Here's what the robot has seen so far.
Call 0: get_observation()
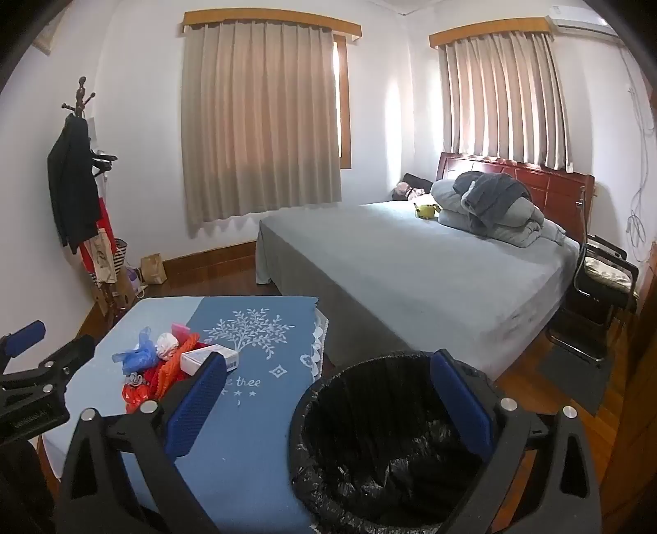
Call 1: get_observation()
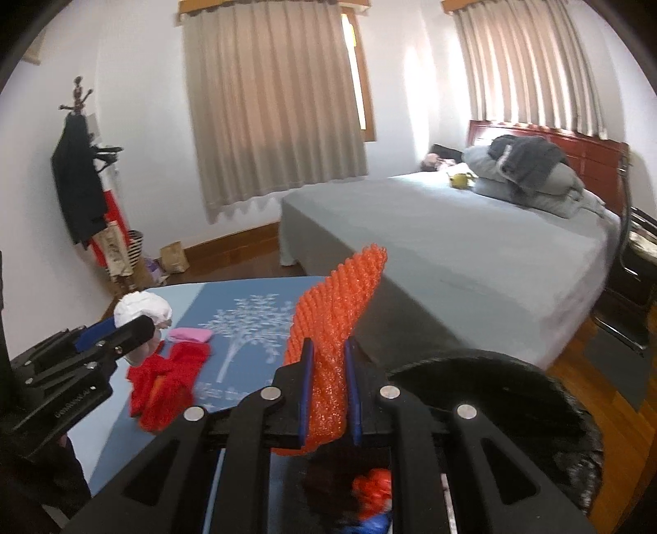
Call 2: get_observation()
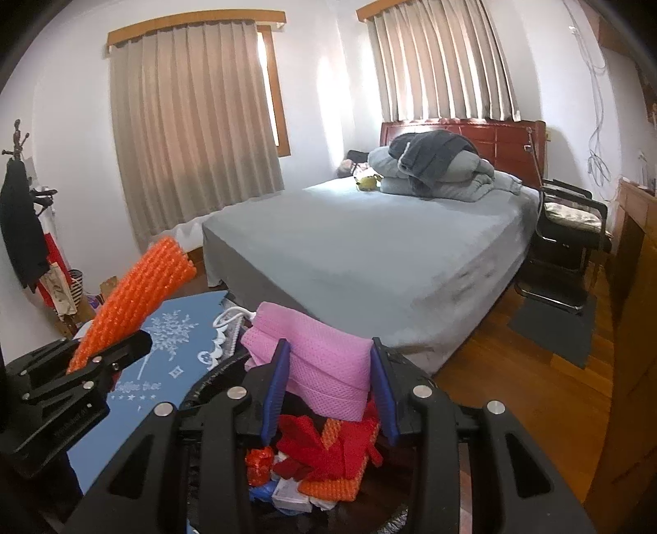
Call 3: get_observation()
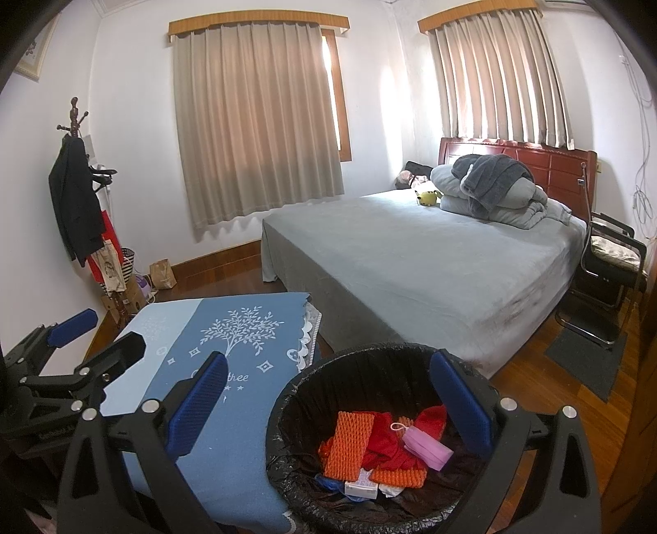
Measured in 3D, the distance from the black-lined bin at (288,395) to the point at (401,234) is 3 ft.
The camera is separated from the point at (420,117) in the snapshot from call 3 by 8 ft.
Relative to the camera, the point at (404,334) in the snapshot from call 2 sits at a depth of 2 ft.
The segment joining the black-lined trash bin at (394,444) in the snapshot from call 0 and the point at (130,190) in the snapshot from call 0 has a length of 8 ft.
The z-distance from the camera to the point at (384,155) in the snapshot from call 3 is 9 ft.
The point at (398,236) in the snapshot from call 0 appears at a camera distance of 4 ft.
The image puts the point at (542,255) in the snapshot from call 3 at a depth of 3 ft.
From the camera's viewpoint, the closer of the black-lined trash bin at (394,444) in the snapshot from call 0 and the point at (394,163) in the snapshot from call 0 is the black-lined trash bin at (394,444) in the snapshot from call 0.
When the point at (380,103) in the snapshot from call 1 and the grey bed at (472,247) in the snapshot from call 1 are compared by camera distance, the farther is the point at (380,103) in the snapshot from call 1.
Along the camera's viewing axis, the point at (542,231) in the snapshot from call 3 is 3 ft out.
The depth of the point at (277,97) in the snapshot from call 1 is 6 ft.
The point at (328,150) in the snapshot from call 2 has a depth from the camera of 9 ft.
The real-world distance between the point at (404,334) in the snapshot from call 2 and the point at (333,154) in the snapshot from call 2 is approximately 9 ft.
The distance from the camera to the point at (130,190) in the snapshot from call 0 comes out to 5 ft.
